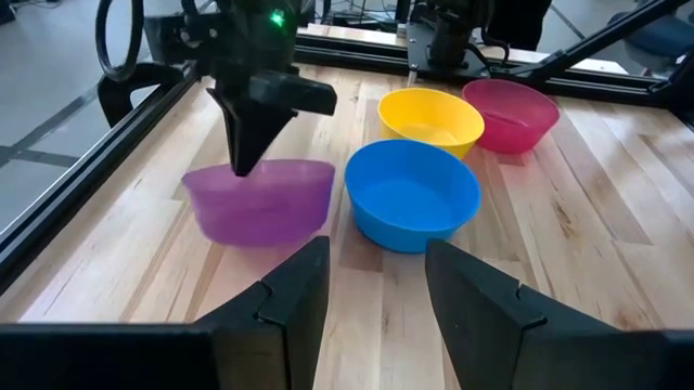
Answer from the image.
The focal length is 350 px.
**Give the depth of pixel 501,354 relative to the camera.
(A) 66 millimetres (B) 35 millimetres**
A

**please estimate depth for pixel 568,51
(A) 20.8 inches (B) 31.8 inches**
A

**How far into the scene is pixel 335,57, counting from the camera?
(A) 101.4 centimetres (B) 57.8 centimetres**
B

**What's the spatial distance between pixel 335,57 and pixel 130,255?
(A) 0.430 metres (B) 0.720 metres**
A

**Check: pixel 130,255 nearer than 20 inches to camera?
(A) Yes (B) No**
A

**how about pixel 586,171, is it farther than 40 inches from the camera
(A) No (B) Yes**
A

